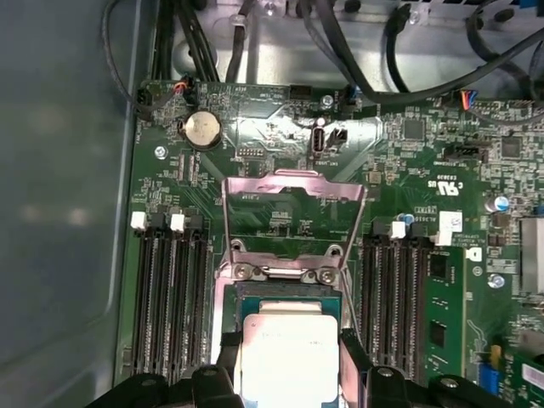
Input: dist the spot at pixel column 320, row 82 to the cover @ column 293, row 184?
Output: About 10.3 centimetres.
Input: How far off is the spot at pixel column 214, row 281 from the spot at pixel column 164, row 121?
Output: About 9.7 centimetres.
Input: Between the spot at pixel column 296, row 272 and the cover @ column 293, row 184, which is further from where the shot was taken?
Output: The spot at pixel column 296, row 272.
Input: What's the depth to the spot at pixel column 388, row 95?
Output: About 18.6 centimetres.
